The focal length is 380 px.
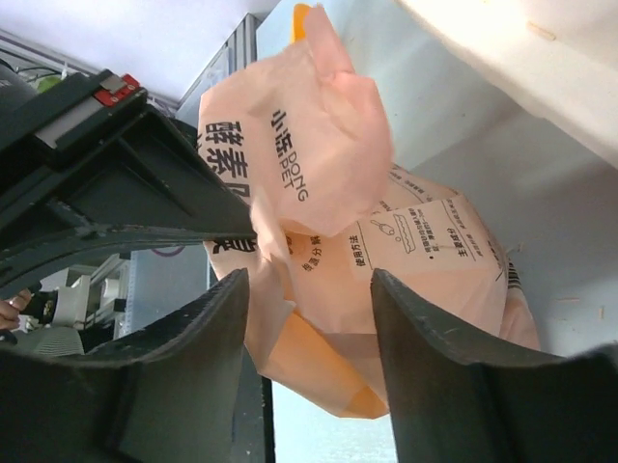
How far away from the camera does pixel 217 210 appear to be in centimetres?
18.8

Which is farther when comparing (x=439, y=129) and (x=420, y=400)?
(x=439, y=129)

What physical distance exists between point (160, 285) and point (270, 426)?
1.326 feet

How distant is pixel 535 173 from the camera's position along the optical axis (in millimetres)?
252

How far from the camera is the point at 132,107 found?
0.550 ft

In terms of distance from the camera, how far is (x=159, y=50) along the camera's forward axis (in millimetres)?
708

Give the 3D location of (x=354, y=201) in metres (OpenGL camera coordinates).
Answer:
(0.021, 0.017, -0.193)

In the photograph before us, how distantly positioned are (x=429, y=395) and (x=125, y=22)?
0.779 metres

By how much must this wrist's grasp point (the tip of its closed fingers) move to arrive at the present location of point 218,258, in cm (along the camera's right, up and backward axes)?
(-4.3, 0.6, -2.8)

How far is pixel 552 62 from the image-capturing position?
5.90 inches

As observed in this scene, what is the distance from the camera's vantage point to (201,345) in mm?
87

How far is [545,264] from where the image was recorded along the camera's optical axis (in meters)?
0.237

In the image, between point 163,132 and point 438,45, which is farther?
point 438,45

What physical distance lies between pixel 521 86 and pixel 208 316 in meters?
0.158

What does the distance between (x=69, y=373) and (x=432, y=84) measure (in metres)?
0.351

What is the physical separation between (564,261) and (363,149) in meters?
0.147

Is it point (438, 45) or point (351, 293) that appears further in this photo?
point (438, 45)

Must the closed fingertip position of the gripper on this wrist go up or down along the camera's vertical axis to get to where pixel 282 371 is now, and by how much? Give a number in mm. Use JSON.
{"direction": "down", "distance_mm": 43}

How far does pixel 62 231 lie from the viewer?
14.9cm

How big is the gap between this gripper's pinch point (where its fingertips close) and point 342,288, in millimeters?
33

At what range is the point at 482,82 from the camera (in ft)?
0.972

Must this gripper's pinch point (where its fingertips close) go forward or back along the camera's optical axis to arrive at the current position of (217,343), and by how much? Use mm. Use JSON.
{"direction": "back", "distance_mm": 48}

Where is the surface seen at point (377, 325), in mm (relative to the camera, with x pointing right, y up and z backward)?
(24, -34, -142)

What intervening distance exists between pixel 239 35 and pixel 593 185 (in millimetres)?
620

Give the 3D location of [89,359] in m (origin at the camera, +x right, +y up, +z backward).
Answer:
(-0.037, -0.021, -0.062)

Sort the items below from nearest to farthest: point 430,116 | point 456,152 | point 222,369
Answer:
point 222,369 → point 456,152 → point 430,116

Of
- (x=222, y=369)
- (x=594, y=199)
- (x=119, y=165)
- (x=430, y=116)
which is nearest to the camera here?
(x=222, y=369)
